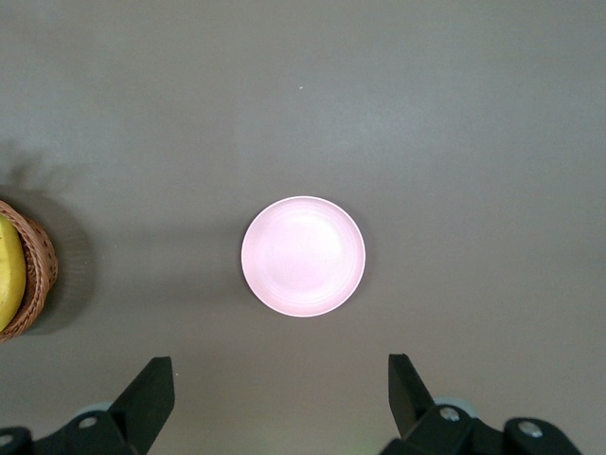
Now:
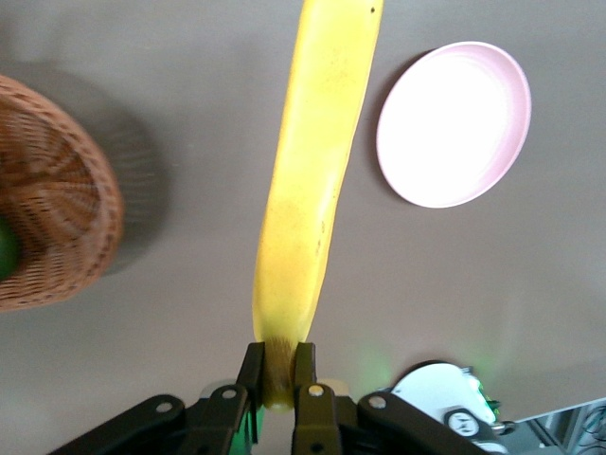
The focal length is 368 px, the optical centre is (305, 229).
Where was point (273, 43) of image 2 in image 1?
[175, 192]
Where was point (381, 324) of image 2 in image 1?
[257, 423]
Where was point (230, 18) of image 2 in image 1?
[150, 175]
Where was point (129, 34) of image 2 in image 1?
[88, 180]
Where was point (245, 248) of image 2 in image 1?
[145, 332]
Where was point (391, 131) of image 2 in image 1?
[254, 257]
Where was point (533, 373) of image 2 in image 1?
out of view
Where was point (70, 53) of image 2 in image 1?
[52, 188]
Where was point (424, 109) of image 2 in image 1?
[280, 244]
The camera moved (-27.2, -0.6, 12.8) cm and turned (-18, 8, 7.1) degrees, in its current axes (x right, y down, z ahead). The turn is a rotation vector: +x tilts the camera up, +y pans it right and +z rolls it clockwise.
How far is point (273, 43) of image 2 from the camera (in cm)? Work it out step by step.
Same point in image 1: (175, 192)
Lens distortion: small
Corrected for the turn = (175, 192) rotated by (18, -8, -7.1) degrees = (88, 84)
Disparity in x = 88 - 273 = -185 px
Pixels from centre = 88 - 305 = -217 px
Depth = (focal length * move right - pixels from centre * move ahead) / disparity = (368 * (-27.2) - (-217) * 12.8) / (-185) = (-10009.6 - (-2777.6)) / (-185) = -7232 / (-185) = 39.1 cm
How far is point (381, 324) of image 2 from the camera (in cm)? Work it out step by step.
Same point in image 1: (257, 423)
Lens distortion: small
Corrected for the turn = (257, 423) rotated by (18, -8, -7.1) degrees = (227, 302)
Disparity in x = 227 - 381 = -154 px
Pixels from centre = 227 - 305 = -78 px
Depth = (focal length * move right - pixels from centre * move ahead) / disparity = (368 * (-27.2) - (-78) * 12.8) / (-154) = (-10009.6 - (-998.4)) / (-154) = -9011.2 / (-154) = 58.5 cm
